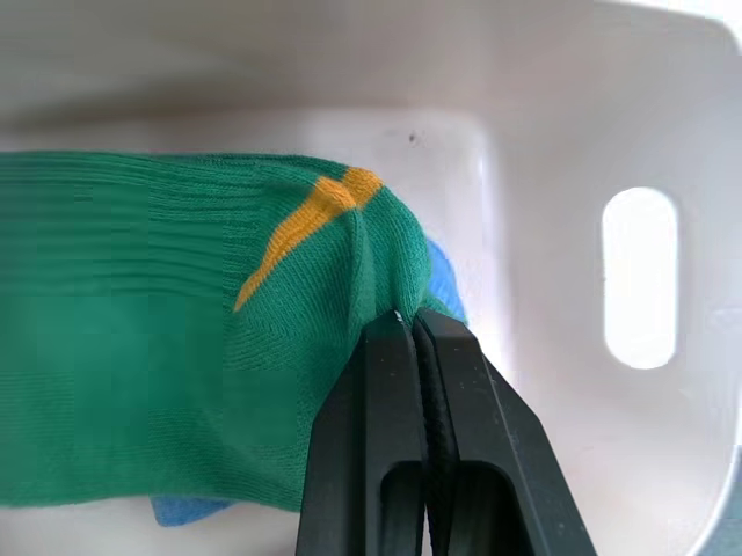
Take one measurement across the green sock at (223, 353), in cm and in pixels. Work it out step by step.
Physical size: about 9.3 cm
Opposite edges: (222, 498), (226, 156)
Apparent size = sqrt((226 - 222)^2 + (498 - 156)^2) = 342 px
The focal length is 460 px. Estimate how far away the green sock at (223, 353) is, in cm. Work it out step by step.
Depth = focal length * physical size / apparent size = 460 * 9.3 / 342 = 12.5 cm
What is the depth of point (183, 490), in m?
0.13
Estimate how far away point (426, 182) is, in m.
0.16
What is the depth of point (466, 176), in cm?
16.8
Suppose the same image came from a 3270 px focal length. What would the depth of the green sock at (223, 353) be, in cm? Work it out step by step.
Depth = focal length * physical size / apparent size = 3270 * 9.3 / 342 = 88.9 cm
